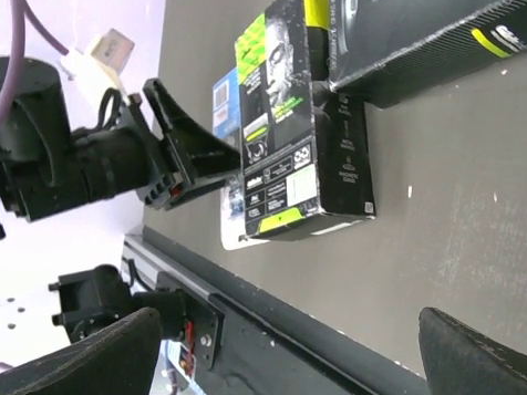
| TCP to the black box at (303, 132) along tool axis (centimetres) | 18 |
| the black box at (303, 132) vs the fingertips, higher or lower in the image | higher |
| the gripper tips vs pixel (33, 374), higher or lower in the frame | higher |
